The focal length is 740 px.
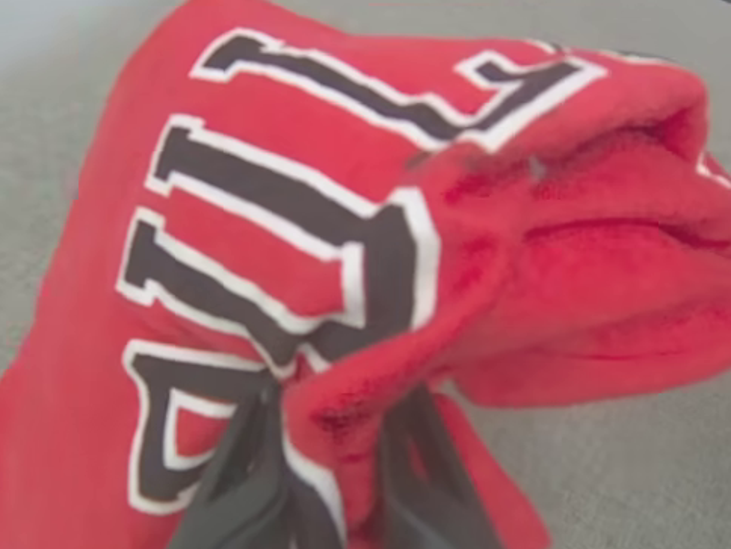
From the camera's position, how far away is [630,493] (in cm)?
24.0

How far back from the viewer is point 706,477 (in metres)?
0.25

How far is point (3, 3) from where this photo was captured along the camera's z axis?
0.50 m

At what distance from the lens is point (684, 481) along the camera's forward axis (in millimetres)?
247

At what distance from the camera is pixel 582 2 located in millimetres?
474

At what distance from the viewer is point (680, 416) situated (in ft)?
0.86

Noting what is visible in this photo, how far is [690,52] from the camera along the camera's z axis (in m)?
0.45
